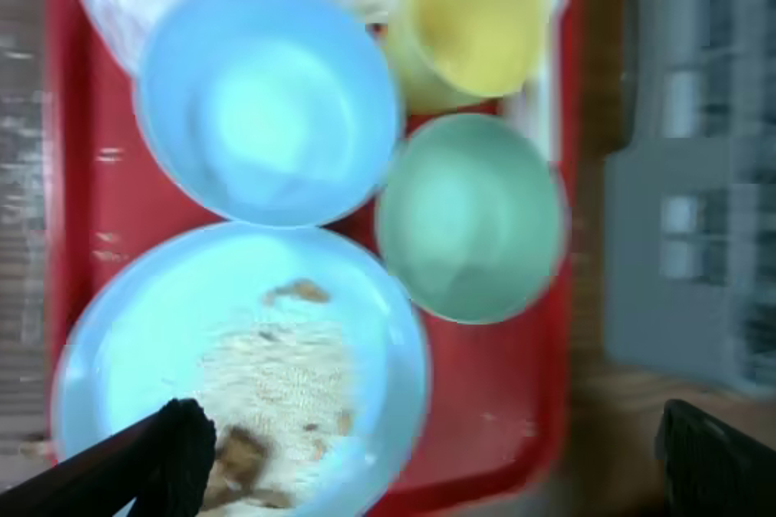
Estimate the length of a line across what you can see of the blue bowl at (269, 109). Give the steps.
Physical size ≈ 12.1 cm
Edge pixels: (137, 113), (401, 113)
Size in pixels = 401 − 137 = 264 px
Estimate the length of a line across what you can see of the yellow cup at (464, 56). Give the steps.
Physical size ≈ 8.1 cm
Edge pixels: (387, 56), (539, 56)
Size in pixels = 539 − 387 = 152 px
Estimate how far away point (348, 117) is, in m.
0.277
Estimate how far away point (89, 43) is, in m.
0.225
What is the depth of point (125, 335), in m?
0.233
